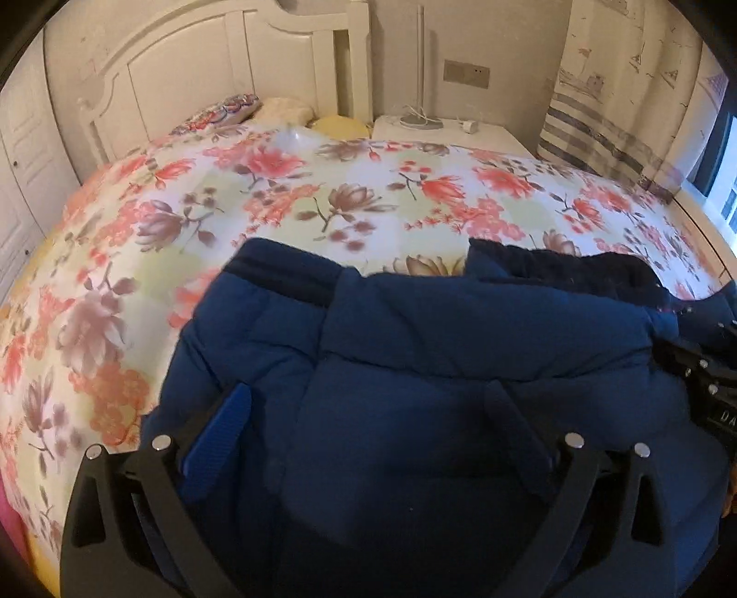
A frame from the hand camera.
The spot at pixel column 372, row 352 appears at a camera distance of 10.9 cm.
The spot at pixel column 544, row 445 lies at a distance from the spot at pixel column 382, row 319 of about 7.8 cm.
The spot at pixel column 382, row 319 sits 11.6 cm from the camera.
A string stretched from the spot at pixel column 342, row 291 to the spot at pixel column 372, row 352 would measure 3.0 cm.
The spot at pixel column 413, row 365 is at a depth of 10.8 cm.
The real-world distance between the spot at pixel column 413, row 365 and the spot at pixel column 507, row 324 is approximately 4.5 cm.
Between the spot at pixel column 544, row 445 and the spot at pixel column 342, row 291, the one that lies farther from the camera is the spot at pixel column 342, row 291.
